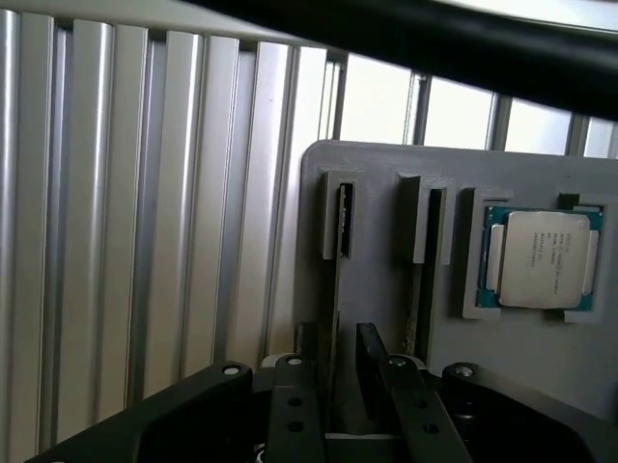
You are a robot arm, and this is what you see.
Range to the processor chip at (544, 258)? Answer: 16.3 centimetres
Looking at this photo, what's the depth of the ram at (337, 280)? Answer: 15.3 centimetres
Let me know the depth of pixel (334, 248). Answer: 15.2 centimetres
How far is it from pixel (89, 149) over to the grey holder at (377, 174)? Answer: 13.0 centimetres
Please give distance of the processor chip at (544, 258) from the ram at (337, 280). Answer: 9.1 centimetres
